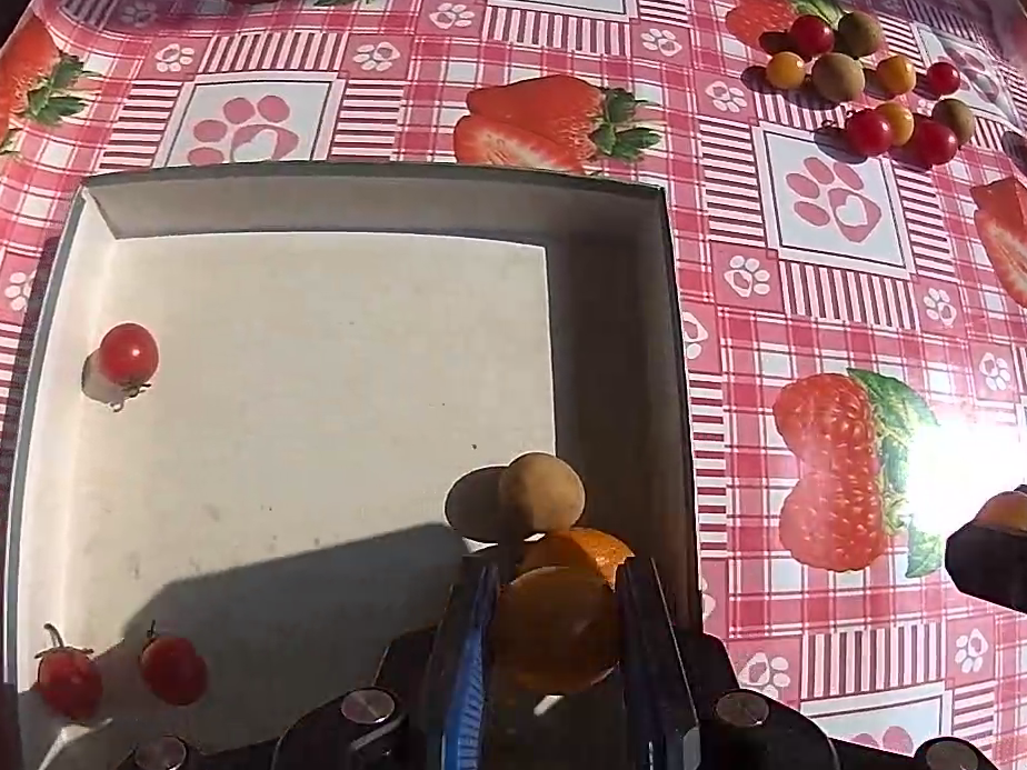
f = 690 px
- Does the tan fruit at (541, 492) have a width larger than 15 millimetres?
- yes
- Checking: how far is the tan fruit at (541, 492) from the white tray at (369, 337)? No need to be exact. Write numbers in words.
- eighty-three millimetres
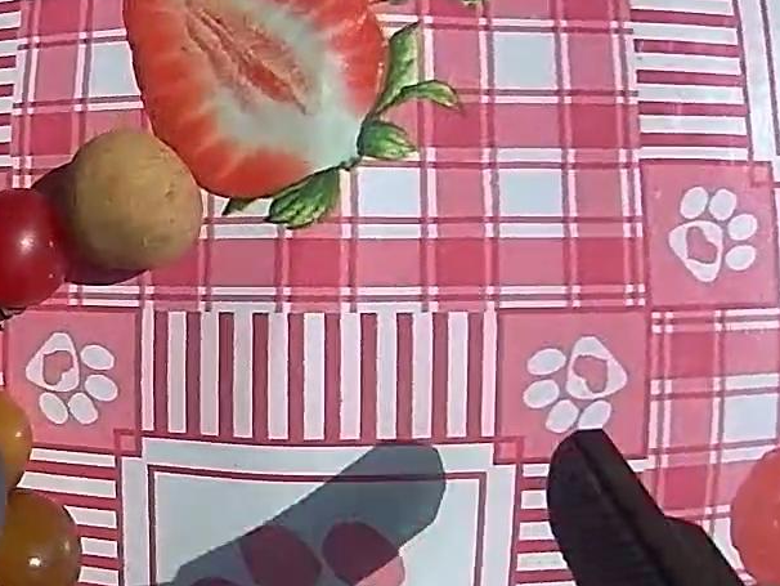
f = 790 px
- Does the small tan round fruit at (133, 202) have a width larger than 10 millimetres?
- yes
